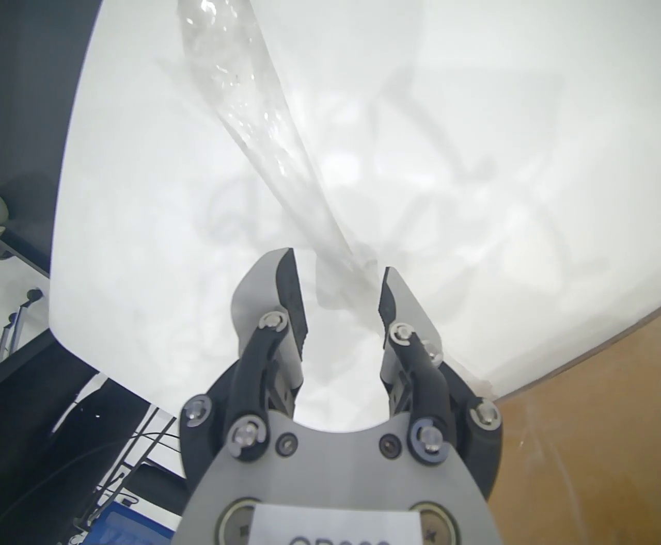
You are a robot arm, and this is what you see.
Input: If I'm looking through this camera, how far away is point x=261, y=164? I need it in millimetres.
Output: 128 mm
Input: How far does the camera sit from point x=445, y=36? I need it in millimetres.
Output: 92 mm
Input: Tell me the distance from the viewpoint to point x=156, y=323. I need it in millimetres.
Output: 202 mm
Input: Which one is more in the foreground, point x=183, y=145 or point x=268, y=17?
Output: point x=268, y=17
